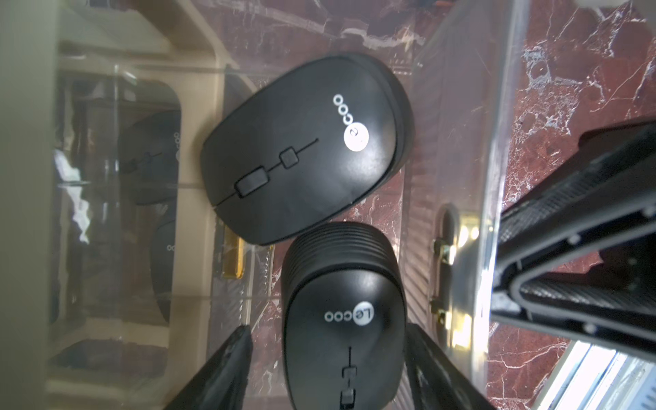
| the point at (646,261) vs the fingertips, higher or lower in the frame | higher |
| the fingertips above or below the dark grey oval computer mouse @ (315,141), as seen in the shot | below |
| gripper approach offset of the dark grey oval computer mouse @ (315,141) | 25 mm |
